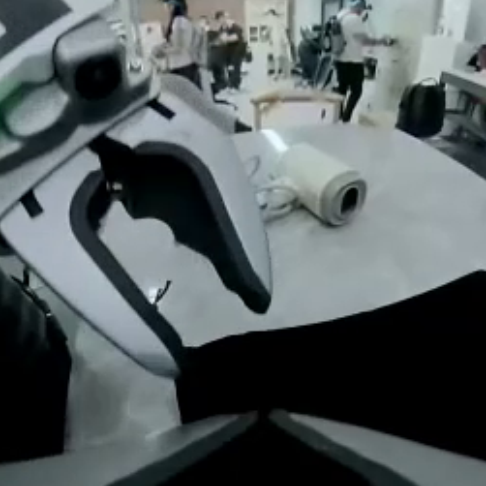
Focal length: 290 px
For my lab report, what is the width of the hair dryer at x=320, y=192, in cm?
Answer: about 7.2cm
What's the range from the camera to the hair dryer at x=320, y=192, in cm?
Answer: about 33.8cm
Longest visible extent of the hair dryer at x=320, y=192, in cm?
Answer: about 12.0cm
